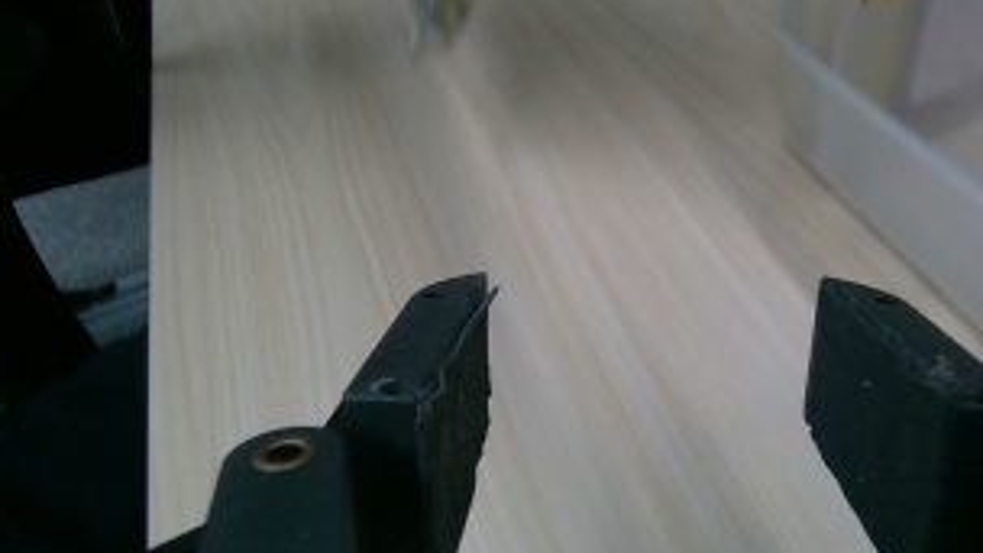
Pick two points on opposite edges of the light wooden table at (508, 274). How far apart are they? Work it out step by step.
True size ≈ 26.8 cm
Edges: (153, 274), (913, 274)
Size in pixels = 913 − 153 = 760 px
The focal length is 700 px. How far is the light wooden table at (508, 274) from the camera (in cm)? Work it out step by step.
Distance from the camera = focal length × true size ÷ size in pixels = 700 × 26.8 ÷ 760 = 24.7 cm
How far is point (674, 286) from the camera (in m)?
0.220
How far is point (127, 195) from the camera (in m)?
1.387
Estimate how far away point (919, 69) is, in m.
0.216
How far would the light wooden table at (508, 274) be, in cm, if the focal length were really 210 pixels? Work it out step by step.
Distance from the camera = focal length × true size ÷ size in pixels = 210 × 26.8 ÷ 760 = 7.4 cm
